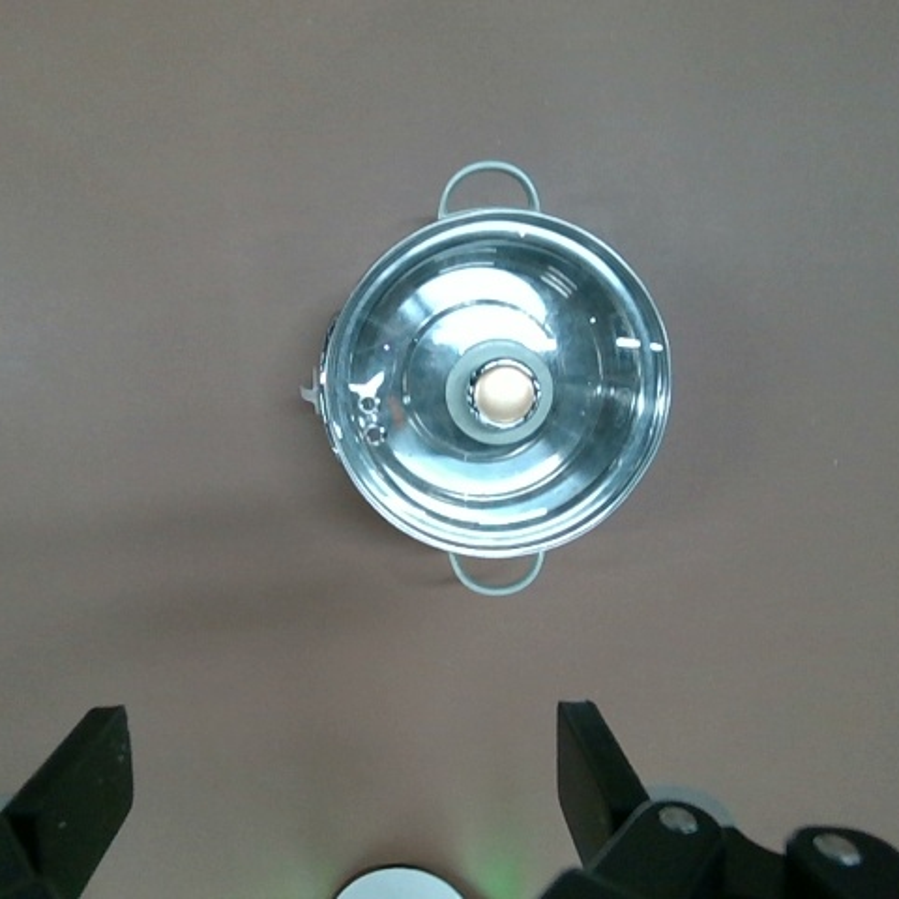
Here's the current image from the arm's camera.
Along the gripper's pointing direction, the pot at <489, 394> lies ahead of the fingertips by 0.301 m.
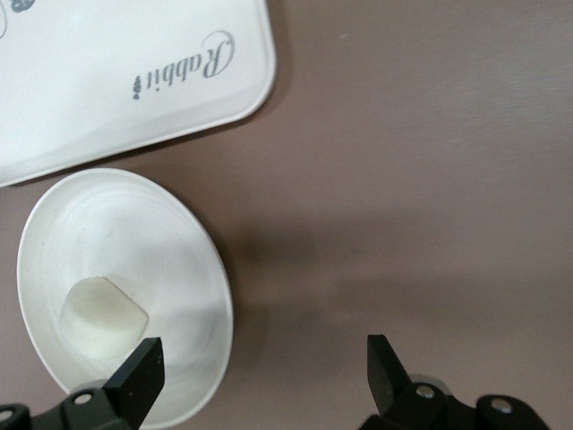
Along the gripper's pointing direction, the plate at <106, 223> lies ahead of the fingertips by 0.115 m.
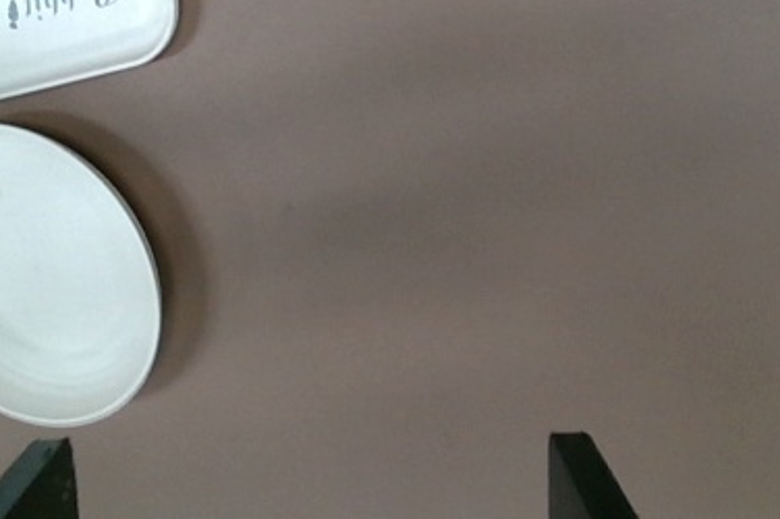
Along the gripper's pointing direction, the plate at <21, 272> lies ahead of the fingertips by 0.343 m.
